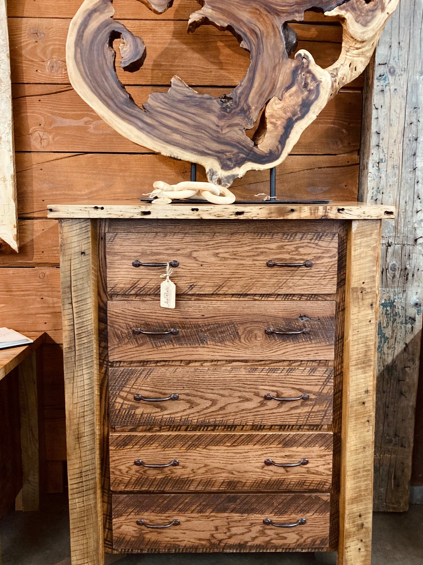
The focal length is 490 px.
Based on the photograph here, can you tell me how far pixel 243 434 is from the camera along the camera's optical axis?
1.41 m

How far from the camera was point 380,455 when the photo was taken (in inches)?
72.4

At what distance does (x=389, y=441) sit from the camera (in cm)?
183

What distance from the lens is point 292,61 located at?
4.89 feet

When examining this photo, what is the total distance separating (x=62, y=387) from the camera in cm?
194

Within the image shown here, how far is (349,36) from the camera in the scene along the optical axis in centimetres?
149

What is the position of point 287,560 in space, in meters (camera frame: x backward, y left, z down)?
(-1.60, -0.24, 0.89)

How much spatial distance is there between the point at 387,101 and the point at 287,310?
86cm

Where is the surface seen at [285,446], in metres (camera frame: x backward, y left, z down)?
(-1.42, -0.21, 0.47)

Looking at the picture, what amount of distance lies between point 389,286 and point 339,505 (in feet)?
2.47

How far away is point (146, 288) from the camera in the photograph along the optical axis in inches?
53.1

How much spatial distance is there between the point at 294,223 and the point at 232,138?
0.40 metres

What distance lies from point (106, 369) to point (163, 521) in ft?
1.56

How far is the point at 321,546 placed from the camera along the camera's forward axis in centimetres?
146

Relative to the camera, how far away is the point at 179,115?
5.04 ft

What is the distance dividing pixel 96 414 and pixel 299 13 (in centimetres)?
135

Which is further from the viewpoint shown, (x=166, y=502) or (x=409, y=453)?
(x=409, y=453)

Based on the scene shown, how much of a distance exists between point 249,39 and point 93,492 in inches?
56.3

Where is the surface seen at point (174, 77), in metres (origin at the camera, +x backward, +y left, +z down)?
(-1.53, 0.11, -0.64)

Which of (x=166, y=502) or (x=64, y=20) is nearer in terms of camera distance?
(x=166, y=502)

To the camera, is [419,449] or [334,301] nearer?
[334,301]
